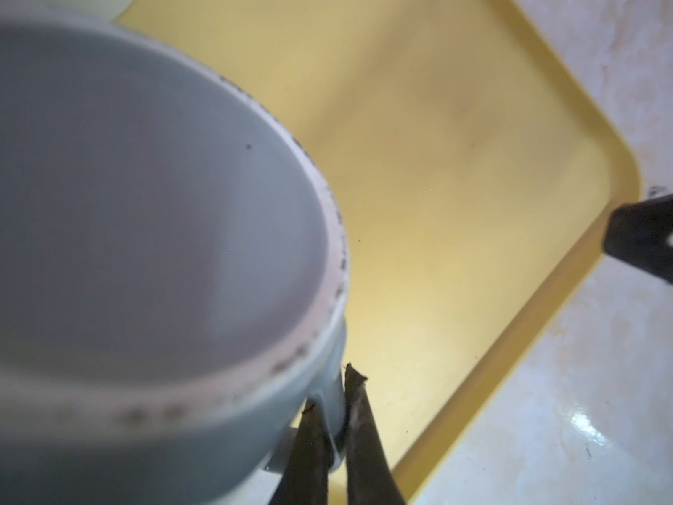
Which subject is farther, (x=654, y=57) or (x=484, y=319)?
(x=654, y=57)

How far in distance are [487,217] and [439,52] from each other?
0.102 metres

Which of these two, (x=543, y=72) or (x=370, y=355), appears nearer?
(x=370, y=355)

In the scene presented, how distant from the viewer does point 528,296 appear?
0.178m

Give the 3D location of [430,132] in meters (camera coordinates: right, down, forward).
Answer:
(0.058, -0.069, 0.171)

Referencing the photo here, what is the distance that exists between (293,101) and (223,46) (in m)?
0.047

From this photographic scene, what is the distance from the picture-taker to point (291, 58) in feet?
0.523

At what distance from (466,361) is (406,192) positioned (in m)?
0.100

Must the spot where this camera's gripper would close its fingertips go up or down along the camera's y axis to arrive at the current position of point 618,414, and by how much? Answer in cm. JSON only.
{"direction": "down", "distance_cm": 5.1}

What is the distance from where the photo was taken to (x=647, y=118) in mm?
204

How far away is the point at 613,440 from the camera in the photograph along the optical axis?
0.614 feet

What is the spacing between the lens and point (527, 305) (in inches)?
6.96

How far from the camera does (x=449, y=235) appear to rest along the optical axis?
0.170 metres

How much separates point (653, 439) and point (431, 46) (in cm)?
27.8

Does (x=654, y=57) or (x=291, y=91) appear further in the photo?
(x=654, y=57)

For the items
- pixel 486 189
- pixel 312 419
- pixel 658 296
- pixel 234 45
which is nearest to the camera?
pixel 312 419

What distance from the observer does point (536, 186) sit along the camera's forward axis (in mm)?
182

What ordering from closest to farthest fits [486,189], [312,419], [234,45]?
[312,419] < [234,45] < [486,189]

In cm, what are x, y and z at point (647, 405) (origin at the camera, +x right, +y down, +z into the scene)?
(20.5, 9.4, 19.3)

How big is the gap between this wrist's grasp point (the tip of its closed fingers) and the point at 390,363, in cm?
7.4

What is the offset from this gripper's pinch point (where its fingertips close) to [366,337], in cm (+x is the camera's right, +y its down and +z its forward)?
(1.9, -0.3, 6.4)

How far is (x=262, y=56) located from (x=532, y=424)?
260mm

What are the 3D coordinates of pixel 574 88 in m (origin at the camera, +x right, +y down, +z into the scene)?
(0.158, -0.102, 0.185)

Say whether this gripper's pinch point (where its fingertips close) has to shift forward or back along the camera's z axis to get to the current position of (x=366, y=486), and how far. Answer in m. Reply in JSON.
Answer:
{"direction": "back", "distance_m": 0.036}

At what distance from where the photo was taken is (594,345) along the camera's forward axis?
0.188m

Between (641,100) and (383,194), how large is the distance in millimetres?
212

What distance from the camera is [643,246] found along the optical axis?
9.1 cm
